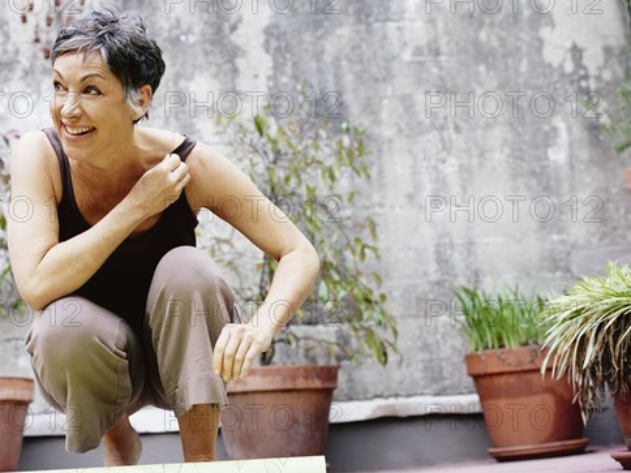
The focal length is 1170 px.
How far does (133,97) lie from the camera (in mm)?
2082

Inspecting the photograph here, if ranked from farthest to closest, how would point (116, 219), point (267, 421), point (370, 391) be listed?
point (370, 391)
point (267, 421)
point (116, 219)

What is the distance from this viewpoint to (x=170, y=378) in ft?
6.78

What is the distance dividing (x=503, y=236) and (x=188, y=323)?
309 cm

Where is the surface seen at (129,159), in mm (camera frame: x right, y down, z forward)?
(-345, -143, 2170)

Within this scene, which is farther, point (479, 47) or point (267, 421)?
point (479, 47)

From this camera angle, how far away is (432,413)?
462cm

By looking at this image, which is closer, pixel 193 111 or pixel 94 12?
pixel 94 12

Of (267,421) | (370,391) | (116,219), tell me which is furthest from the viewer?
(370,391)

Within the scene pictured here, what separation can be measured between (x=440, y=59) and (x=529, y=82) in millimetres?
395

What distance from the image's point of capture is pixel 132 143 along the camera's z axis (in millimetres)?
2153

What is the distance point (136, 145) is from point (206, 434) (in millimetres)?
551

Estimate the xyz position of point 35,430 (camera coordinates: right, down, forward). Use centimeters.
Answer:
(-105, 73, 437)

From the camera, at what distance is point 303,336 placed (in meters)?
4.77

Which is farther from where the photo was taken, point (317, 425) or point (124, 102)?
point (317, 425)

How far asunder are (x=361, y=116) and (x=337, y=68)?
233 millimetres

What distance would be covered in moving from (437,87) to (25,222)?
3182 millimetres

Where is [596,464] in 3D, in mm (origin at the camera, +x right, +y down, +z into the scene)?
(886, 720, 3705)

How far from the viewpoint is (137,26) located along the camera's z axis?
2.11m

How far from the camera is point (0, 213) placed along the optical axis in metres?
4.45

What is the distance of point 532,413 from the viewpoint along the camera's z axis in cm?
432

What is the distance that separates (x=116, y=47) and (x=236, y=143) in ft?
8.95

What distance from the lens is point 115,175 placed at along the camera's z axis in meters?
2.18
